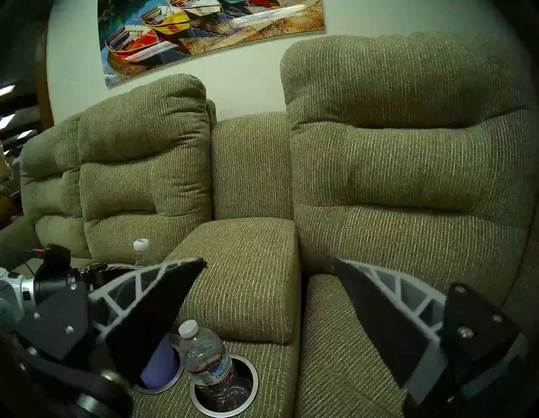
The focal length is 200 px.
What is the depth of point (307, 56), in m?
0.497
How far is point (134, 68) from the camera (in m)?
0.941
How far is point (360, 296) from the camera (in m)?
0.085
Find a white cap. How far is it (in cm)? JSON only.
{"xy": [188, 328], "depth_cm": 25.6}
